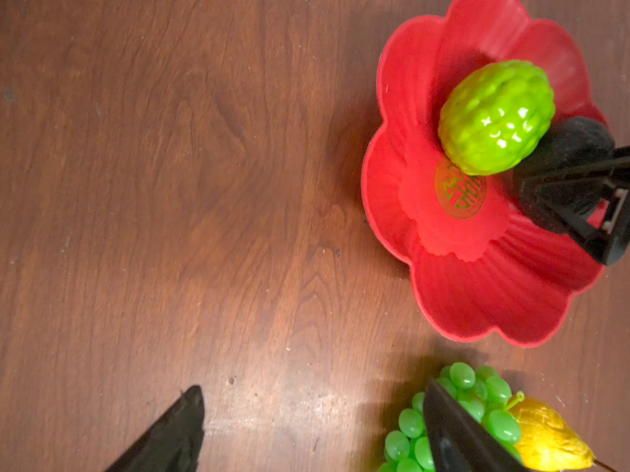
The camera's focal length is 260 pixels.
nearer of the bumpy bright-green ball near (496, 118) and the gold emblem near (461, 192): The bumpy bright-green ball
nearer to lens (the spot at (497, 319) / the spot at (169, 205)): The spot at (169, 205)
proximity winner the spot at (35, 256) vs the dark avocado near (573, 143): The spot at (35, 256)
the spot at (493, 33) z-depth: 214 mm
deeper of the spot at (124, 372) and the spot at (571, 401): The spot at (571, 401)
camera-to-spot at (436, 50) distance: 201 mm
